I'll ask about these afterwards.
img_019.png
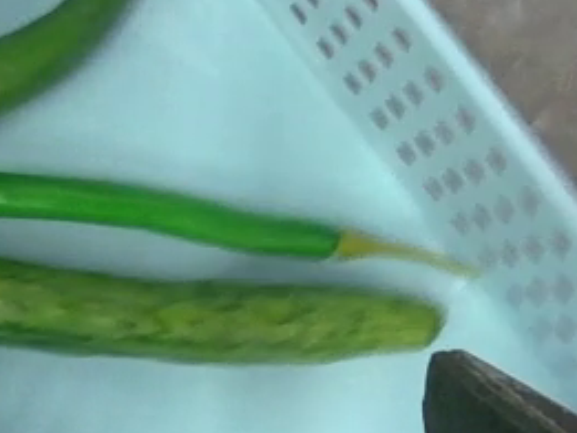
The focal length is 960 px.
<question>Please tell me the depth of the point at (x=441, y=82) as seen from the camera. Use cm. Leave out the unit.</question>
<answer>28.4</answer>
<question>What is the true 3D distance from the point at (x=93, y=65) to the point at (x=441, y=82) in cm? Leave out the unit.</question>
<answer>12.3</answer>
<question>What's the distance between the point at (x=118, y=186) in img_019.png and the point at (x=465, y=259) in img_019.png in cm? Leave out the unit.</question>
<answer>12.4</answer>
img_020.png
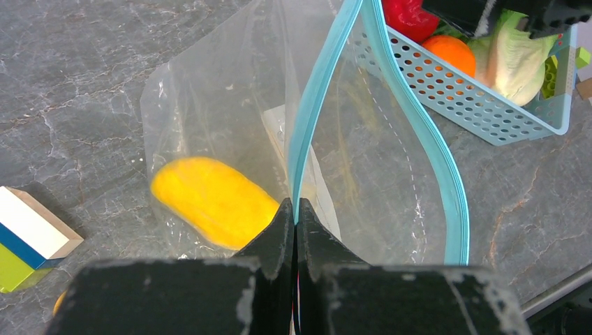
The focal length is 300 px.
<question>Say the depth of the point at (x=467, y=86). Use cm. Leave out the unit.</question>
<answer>34.1</answer>
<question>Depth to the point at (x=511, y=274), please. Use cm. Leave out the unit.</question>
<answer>38.8</answer>
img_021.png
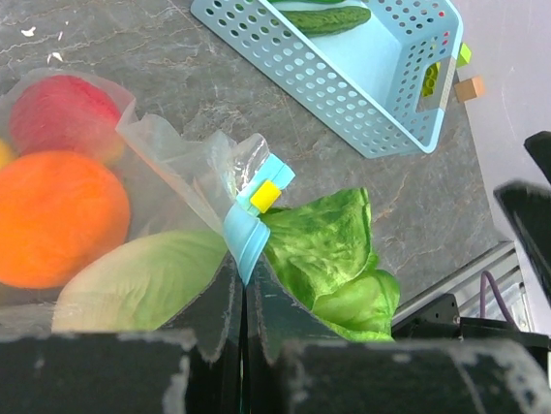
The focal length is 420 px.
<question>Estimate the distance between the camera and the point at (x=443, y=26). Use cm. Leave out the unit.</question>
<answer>53.8</answer>
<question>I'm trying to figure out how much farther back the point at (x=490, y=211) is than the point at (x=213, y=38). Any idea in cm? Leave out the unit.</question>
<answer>28.1</answer>
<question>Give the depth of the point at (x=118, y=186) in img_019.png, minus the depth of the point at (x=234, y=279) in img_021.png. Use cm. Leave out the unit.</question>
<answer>20.5</answer>
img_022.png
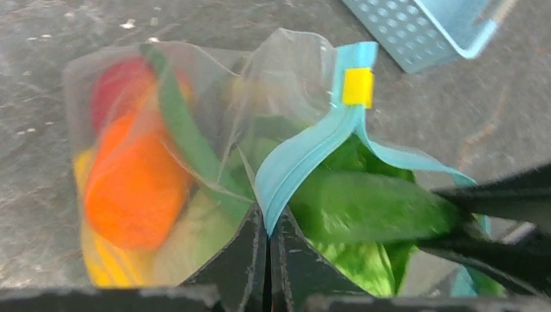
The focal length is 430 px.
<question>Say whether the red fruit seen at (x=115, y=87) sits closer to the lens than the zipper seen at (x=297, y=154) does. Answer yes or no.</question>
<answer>no</answer>
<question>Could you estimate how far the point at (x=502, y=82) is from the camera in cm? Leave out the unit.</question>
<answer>53.8</answer>
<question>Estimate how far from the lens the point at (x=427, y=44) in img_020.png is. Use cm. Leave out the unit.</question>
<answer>34.3</answer>
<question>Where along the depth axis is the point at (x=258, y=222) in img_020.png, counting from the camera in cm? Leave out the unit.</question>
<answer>26.9</answer>
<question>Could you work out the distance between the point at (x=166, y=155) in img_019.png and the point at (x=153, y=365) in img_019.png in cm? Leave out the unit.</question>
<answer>7.4</answer>
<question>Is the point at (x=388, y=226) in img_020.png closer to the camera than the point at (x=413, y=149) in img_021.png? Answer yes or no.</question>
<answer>yes</answer>
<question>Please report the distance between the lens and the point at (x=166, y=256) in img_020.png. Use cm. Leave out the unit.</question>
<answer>27.6</answer>
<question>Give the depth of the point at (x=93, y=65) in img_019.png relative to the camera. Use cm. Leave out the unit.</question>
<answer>33.3</answer>
